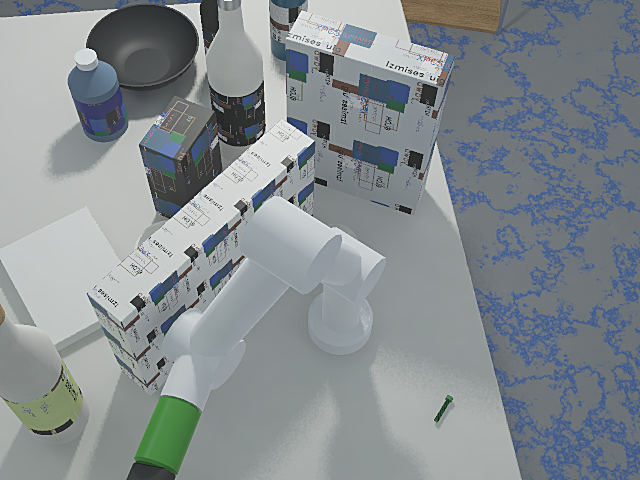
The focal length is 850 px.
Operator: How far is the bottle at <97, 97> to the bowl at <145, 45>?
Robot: 0.22 metres
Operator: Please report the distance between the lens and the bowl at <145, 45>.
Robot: 1.39 metres.
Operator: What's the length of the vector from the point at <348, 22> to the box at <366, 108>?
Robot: Around 0.41 metres, point to point.
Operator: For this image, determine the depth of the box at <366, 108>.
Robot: 1.08 metres.
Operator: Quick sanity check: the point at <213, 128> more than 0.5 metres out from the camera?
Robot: Yes.
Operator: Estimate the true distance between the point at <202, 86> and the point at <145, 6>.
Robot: The distance is about 0.16 metres.
